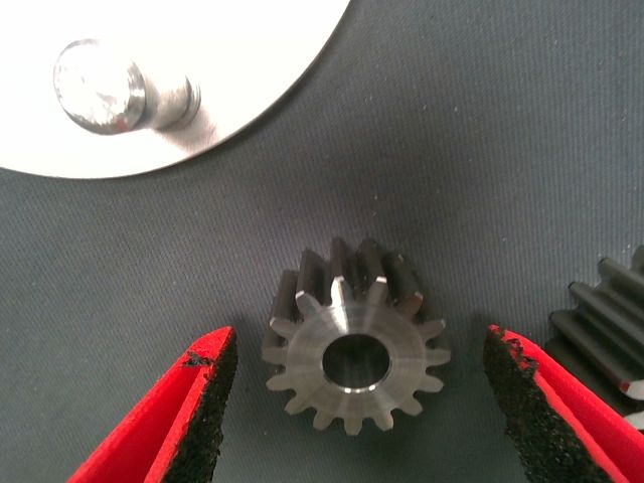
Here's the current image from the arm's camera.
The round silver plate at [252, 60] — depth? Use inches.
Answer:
3.3 inches
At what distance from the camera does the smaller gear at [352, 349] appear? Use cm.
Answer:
9.2 centimetres
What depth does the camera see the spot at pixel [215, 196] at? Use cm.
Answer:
9.9 centimetres
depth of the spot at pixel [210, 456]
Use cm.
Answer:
7.4 centimetres
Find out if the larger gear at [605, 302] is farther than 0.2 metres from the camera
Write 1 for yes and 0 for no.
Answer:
0
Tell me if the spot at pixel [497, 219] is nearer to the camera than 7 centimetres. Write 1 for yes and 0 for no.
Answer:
0
